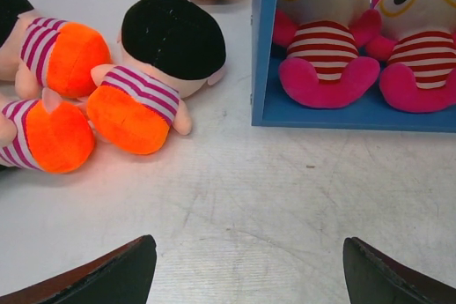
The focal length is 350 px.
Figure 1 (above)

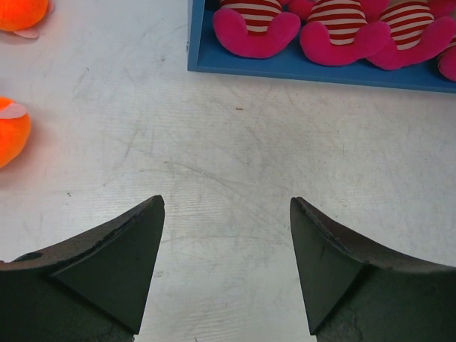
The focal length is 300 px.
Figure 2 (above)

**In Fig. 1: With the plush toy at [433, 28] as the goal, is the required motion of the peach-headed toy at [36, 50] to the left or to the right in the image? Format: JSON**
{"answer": "right"}

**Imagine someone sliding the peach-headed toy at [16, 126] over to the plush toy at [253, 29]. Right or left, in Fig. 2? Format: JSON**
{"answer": "right"}

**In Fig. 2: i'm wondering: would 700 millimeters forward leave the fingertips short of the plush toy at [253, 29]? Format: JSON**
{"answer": false}

